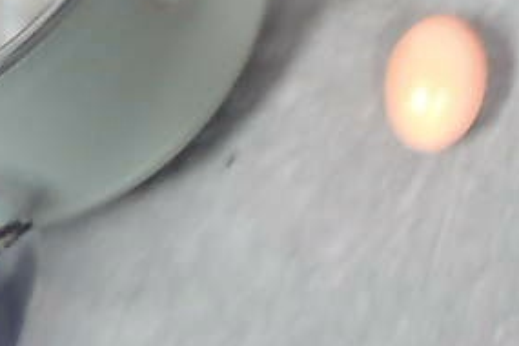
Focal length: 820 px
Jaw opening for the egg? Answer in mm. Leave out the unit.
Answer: 43
